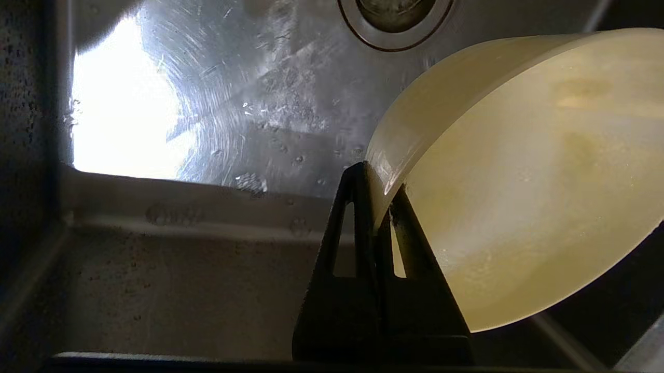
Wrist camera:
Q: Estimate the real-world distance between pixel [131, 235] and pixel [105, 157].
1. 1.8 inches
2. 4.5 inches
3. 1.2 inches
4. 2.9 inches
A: 4. 2.9 inches
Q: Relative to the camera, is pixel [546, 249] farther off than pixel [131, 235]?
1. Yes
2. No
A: 2. No
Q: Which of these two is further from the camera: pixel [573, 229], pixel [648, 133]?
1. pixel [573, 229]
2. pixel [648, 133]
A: 1. pixel [573, 229]
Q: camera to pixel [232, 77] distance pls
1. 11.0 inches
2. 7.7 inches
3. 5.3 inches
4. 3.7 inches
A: 1. 11.0 inches
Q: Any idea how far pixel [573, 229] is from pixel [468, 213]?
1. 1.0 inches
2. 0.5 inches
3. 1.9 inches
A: 3. 1.9 inches
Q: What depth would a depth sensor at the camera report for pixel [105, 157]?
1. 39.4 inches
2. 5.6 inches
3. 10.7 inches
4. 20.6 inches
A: 3. 10.7 inches
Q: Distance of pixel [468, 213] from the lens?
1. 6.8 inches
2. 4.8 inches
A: 1. 6.8 inches
